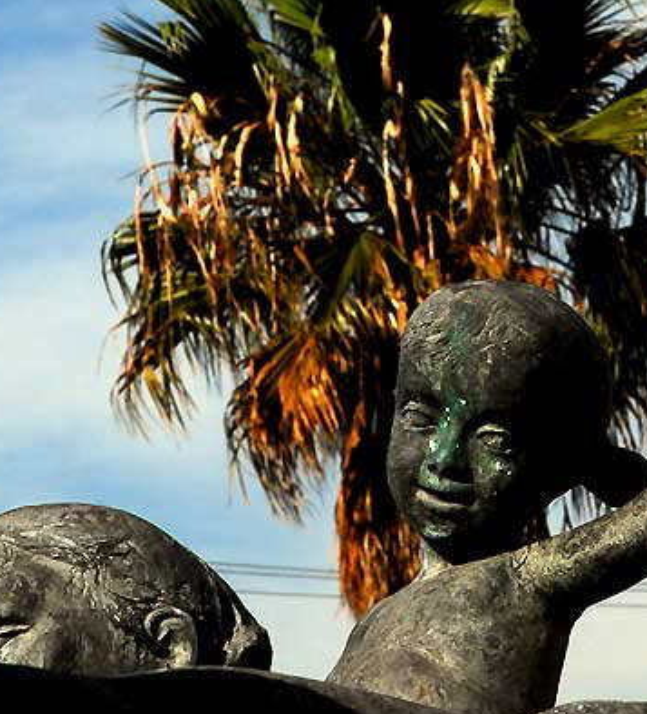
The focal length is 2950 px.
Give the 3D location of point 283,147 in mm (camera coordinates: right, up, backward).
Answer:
(-226, 1186, -16705)

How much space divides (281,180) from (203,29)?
1235 mm

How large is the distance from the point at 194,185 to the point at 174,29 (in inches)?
43.3

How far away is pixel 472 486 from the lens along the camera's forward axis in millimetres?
5685

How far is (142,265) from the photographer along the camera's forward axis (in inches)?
670

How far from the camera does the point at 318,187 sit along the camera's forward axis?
1681cm

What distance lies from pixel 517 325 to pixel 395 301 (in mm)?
10460

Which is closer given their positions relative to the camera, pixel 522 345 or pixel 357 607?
pixel 522 345

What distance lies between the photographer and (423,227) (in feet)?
53.8

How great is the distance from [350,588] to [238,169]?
100 inches

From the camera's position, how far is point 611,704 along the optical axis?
3.60 meters

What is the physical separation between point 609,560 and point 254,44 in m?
12.0

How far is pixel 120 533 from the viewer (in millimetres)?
5282

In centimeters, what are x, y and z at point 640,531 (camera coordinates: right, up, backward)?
(59, -33, -546)

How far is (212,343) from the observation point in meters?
17.1

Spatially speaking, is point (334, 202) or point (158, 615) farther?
point (334, 202)

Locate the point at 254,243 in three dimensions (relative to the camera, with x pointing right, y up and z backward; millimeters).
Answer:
(-388, 639, -16625)

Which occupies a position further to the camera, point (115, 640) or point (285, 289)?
point (285, 289)

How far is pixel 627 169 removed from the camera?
17.1 metres

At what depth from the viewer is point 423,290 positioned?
1607 centimetres

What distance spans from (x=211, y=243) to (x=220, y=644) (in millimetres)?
11505
